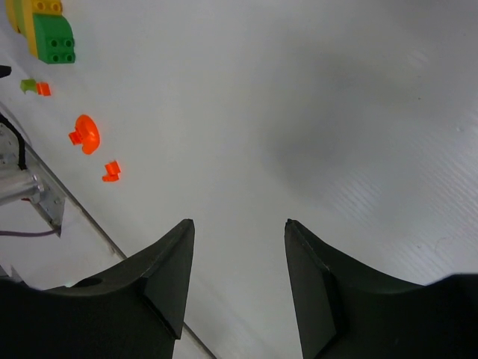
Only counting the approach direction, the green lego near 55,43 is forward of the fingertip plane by 10.0 in.
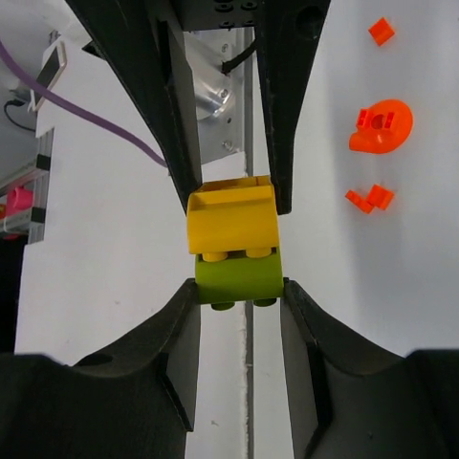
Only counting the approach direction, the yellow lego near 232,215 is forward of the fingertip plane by 0.4 in.
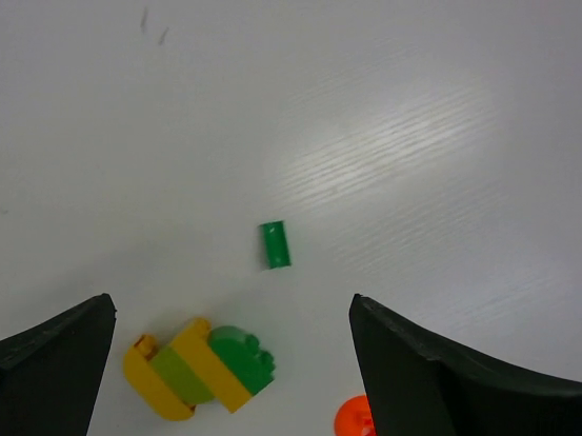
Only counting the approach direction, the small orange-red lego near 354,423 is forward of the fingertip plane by 0.6 in.
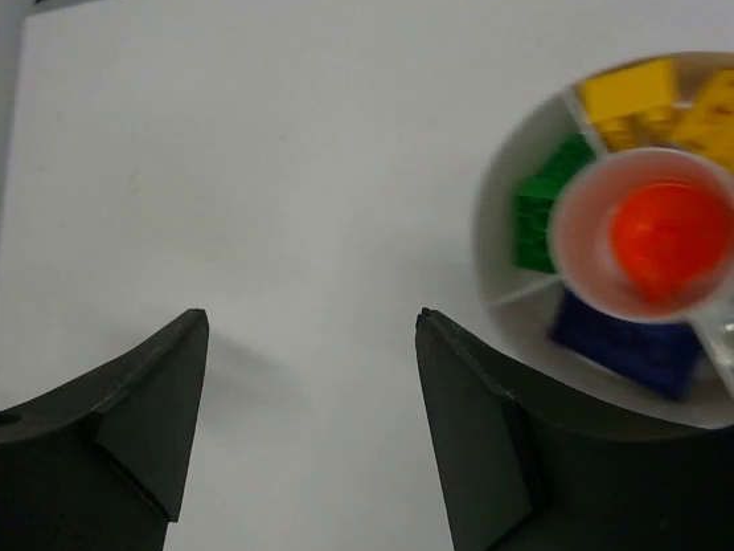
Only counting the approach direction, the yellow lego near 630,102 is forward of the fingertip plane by 3.9 in.
